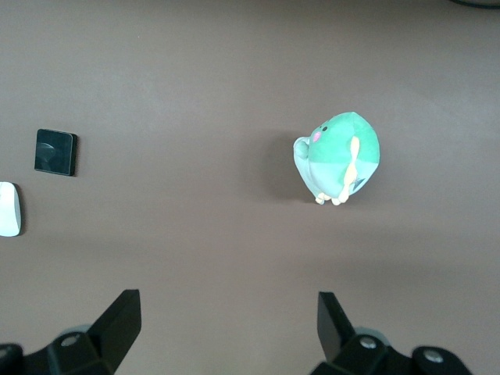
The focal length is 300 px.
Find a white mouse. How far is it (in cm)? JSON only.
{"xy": [9, 198], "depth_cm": 61.0}
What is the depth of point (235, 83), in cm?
58.4
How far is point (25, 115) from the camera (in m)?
0.60
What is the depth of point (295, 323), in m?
0.64
